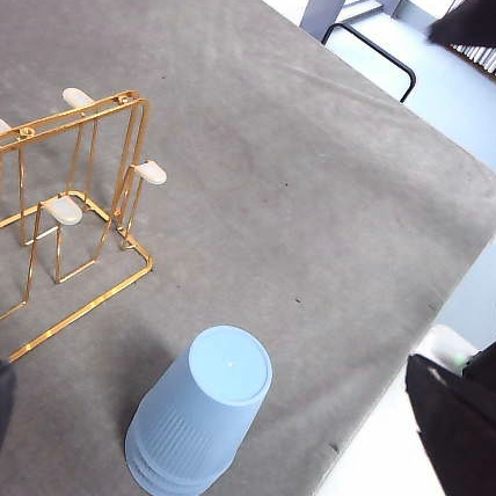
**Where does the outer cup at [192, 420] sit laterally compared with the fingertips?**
1.4 centimeters left

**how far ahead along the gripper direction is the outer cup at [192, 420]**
17.7 centimeters

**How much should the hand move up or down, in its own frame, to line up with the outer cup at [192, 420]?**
15.6 centimeters down

